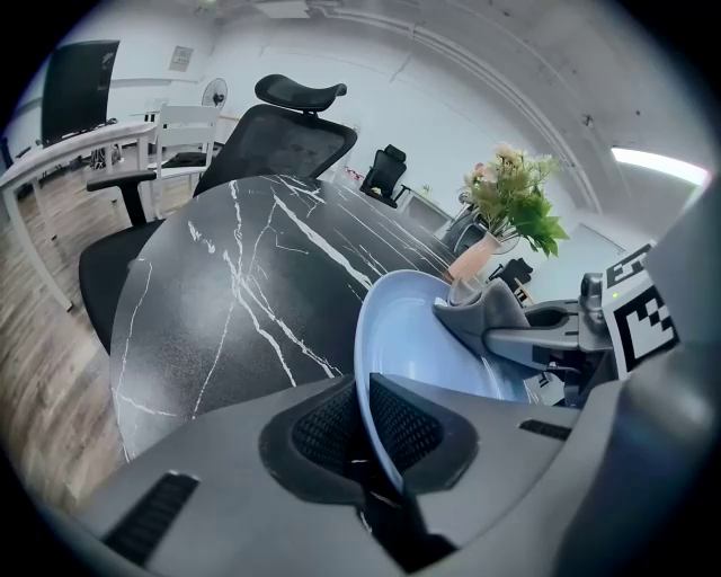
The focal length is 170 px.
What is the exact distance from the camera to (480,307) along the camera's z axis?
161 millimetres

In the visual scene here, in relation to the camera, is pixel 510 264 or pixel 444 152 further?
pixel 510 264

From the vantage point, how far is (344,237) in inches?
9.79

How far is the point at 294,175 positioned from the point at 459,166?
2.83 meters

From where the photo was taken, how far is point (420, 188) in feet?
7.78

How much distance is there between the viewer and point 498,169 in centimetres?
24.1

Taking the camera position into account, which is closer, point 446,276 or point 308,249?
point 308,249

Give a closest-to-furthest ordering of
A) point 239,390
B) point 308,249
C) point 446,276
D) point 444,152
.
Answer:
point 239,390 < point 308,249 < point 446,276 < point 444,152

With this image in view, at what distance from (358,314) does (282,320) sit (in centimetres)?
6.9

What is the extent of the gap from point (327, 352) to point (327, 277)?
7.9cm

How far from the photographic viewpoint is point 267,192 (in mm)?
243

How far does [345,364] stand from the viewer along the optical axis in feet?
0.39

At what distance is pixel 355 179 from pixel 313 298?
8.980ft

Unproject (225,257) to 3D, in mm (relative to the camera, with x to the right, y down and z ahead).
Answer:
(-118, -30, 127)

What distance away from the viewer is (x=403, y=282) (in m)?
0.18

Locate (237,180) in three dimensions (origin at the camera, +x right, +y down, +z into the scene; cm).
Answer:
(-21.1, -19.1, 22.7)

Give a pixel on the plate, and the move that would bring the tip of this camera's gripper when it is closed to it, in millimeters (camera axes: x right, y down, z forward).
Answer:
(418, 337), offset (51, -7, 51)

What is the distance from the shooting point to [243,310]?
0.11 m
